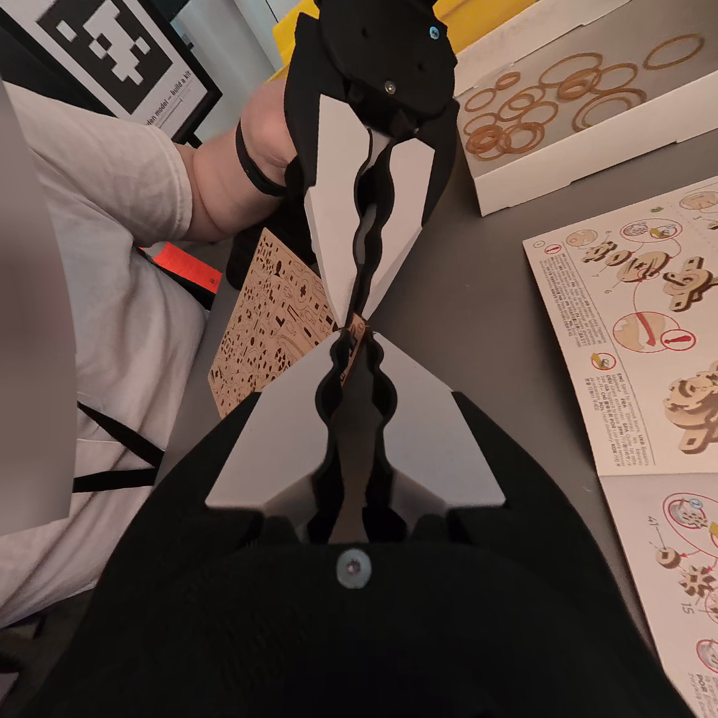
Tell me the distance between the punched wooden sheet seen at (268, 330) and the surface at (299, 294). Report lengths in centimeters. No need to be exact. 4 cm
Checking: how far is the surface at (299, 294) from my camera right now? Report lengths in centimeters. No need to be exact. 19 cm
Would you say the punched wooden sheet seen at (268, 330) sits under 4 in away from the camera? no
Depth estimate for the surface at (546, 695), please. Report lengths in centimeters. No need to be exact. 4 cm
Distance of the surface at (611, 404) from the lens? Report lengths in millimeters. 132 mm
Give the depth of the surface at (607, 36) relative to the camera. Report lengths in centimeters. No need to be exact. 24 cm
